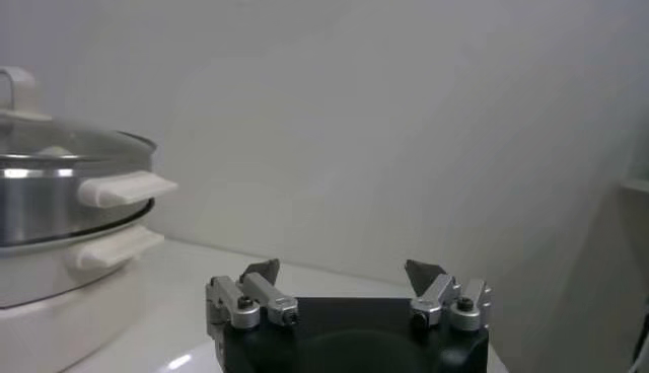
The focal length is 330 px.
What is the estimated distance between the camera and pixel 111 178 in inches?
12.27

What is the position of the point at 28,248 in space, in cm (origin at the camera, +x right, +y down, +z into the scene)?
(-24.4, 4.9, 26.8)

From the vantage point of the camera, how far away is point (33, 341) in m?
0.293

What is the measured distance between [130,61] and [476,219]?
0.725 meters

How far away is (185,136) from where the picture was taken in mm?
646

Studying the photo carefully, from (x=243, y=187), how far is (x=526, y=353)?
680mm

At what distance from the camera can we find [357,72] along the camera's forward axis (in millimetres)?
594

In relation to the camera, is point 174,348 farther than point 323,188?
No

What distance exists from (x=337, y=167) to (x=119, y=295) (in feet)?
1.310

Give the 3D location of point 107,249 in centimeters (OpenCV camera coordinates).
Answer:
(-20.8, 5.8, 31.1)

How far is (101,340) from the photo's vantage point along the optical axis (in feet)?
1.194

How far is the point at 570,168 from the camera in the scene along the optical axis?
0.598 m

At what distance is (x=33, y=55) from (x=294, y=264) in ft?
2.138

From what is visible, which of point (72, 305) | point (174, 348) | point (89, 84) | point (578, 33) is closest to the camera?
point (72, 305)

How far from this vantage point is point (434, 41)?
22.46 inches

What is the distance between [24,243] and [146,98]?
0.442 meters

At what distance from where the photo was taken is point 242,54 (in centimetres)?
60.5

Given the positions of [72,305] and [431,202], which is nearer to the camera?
[72,305]

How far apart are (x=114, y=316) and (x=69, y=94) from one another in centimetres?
50.9

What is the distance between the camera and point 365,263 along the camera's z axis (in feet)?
2.200

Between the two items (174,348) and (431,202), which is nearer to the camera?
(174,348)

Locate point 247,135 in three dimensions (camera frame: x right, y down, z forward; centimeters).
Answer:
(-15.4, -10.1, 63.6)

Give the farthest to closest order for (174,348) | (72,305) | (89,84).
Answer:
1. (89,84)
2. (174,348)
3. (72,305)
